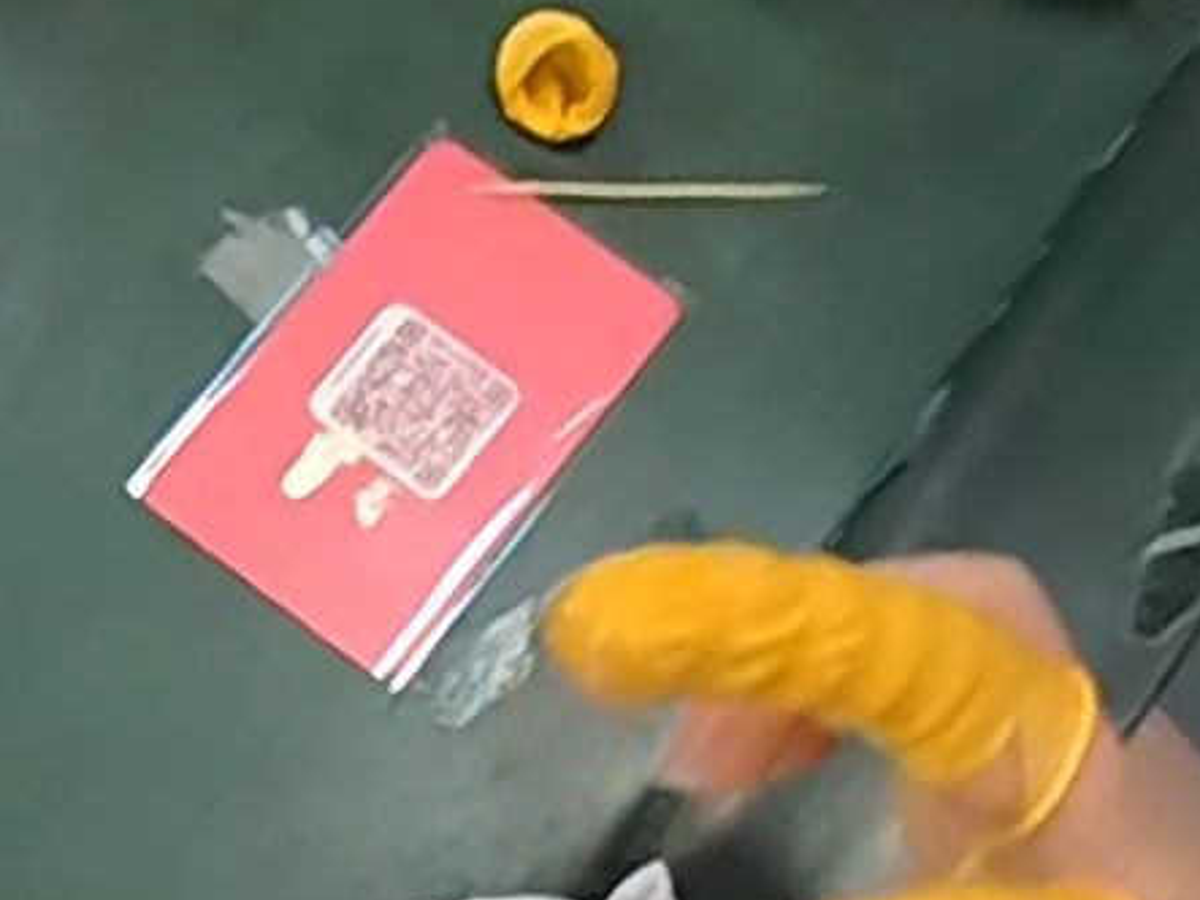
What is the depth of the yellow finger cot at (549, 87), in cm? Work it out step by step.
Endpoints: (556, 9), (556, 149)
Physical size: about 2.4 cm
Size in pixels = 149 - 9 = 140 px
Focal length: about 2000 px
Depth = focal length * physical size / size in pixels = 2000 * 2.4 / 140 = 34.3 cm
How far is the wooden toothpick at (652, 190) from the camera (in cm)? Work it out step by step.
Endpoints: (478, 190), (824, 194)
Physical size: about 6.0 cm
Size in pixels = sqrt((824 - 478)^2 + (194 - 190)^2) = 346 px
Depth = focal length * physical size / size in pixels = 2000 * 6.0 / 346 = 34.7 cm
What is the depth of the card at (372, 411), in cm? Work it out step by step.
Endpoints: (551, 206), (260, 594)
Physical size: about 8.3 cm
Size in pixels = sqrt((551 - 260)^2 + (594 - 206)^2) = 485 px
Depth = focal length * physical size / size in pixels = 2000 * 8.3 / 485 = 34.2 cm
